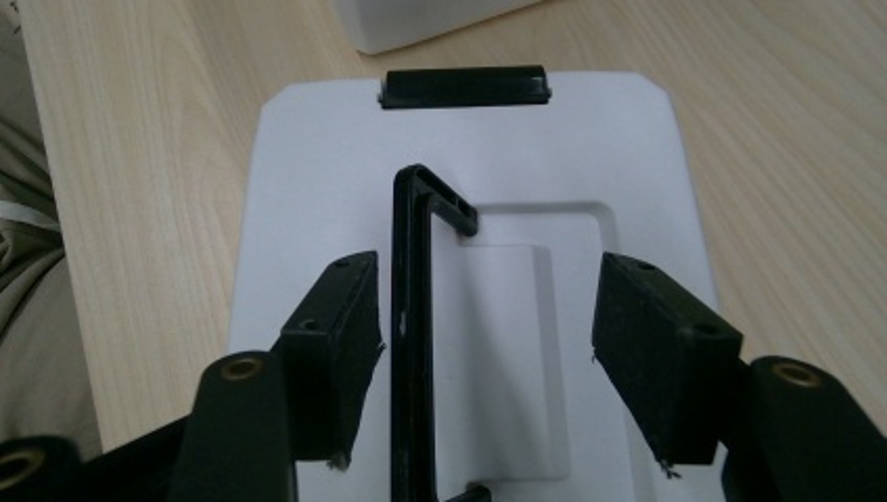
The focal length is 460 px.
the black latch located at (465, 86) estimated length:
7 centimeters.
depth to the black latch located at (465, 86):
19 centimeters.
